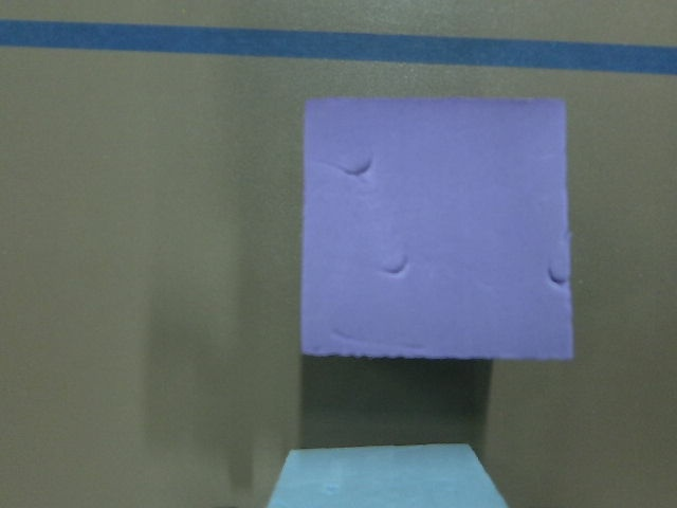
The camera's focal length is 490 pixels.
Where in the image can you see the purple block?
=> 436,227
